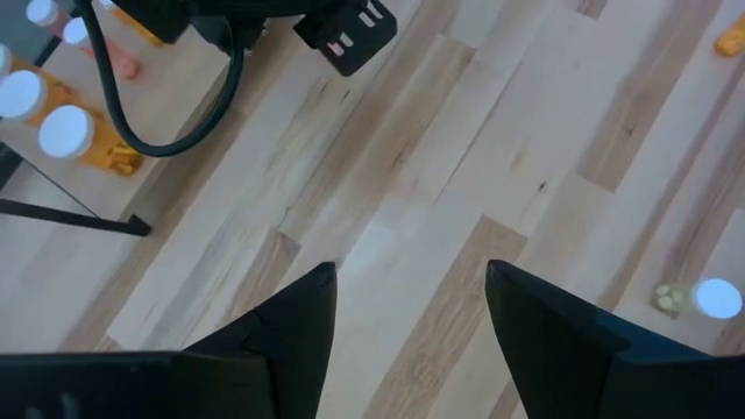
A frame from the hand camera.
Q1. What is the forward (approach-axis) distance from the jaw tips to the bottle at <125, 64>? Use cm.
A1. Approximately 30.7 cm

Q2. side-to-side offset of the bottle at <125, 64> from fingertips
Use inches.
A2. 10.4 in to the left

